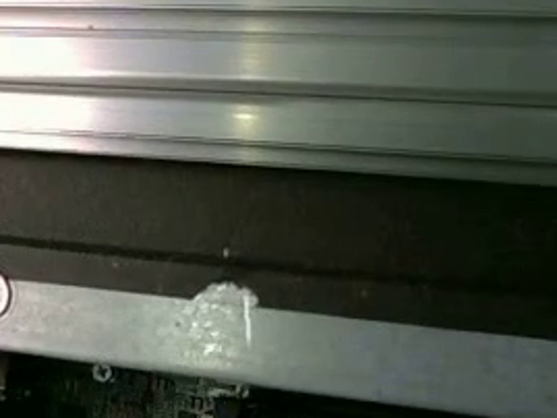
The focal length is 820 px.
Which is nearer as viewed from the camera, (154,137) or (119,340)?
(119,340)

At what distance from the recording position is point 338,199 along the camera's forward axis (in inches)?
2.65

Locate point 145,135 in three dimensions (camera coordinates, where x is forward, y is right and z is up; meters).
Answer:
(0.253, -0.041, 0.022)

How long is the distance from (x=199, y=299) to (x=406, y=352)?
0.018 metres

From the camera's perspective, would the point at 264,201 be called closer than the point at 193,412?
Yes

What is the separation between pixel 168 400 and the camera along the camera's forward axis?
0.224 meters

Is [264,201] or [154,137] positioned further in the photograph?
[154,137]

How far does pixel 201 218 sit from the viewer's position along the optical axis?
0.229ft

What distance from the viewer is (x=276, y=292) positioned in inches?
2.71

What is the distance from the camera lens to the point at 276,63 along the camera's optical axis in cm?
24.4

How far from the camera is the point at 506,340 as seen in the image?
0.065 meters

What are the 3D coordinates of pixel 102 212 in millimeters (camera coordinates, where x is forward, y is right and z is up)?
(71, -15, 0)

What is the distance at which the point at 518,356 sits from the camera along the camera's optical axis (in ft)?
0.213

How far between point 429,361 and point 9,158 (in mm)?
41

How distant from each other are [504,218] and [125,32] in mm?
206

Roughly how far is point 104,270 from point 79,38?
198mm

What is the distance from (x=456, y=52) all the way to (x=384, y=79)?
0.021 m

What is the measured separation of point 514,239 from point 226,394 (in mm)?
152

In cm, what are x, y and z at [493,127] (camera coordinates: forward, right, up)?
(23.2, 6.0, 2.2)

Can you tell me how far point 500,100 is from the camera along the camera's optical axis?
23.1 centimetres

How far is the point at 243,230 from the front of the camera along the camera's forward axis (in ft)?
0.226
